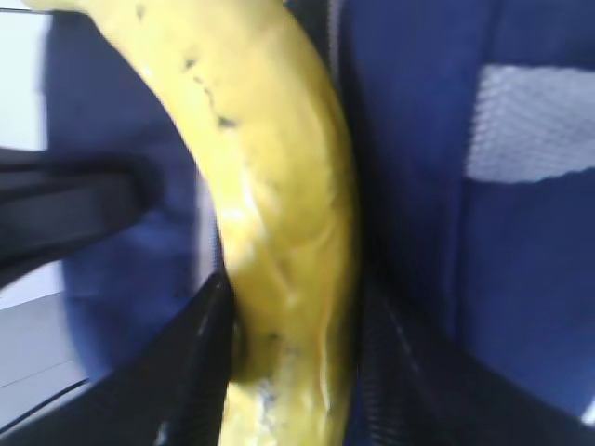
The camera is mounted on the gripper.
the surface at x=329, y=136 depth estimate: 9.1 cm
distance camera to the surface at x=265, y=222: 9.3 cm
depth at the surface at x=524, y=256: 8.7 cm
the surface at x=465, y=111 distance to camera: 7.7 cm
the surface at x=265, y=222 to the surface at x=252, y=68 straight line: 3.0 cm
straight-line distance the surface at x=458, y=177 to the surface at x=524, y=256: 2.1 cm
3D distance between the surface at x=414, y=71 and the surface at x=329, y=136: 2.0 cm
